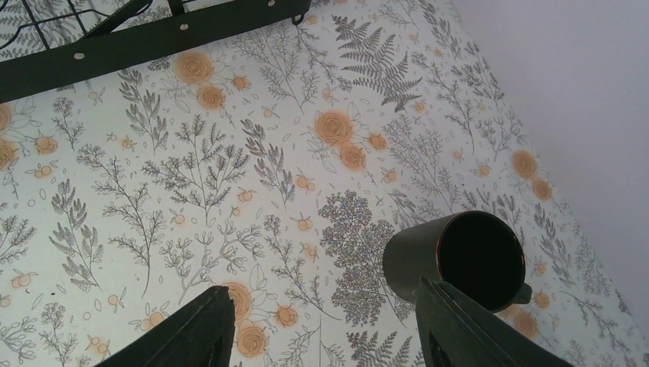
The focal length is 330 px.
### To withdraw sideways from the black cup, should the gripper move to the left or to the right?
left

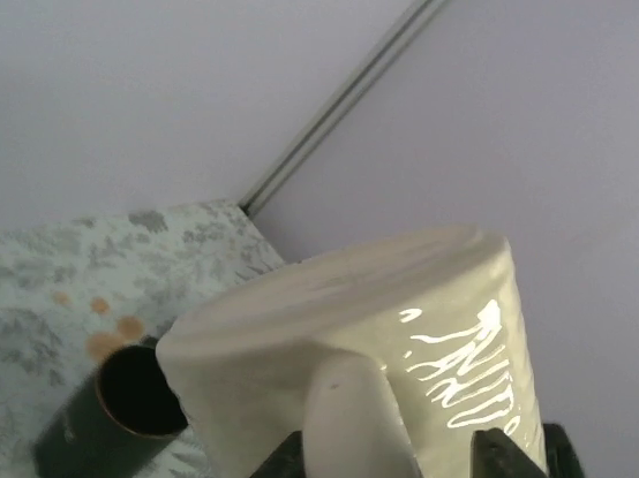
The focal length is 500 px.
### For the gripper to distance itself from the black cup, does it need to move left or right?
right

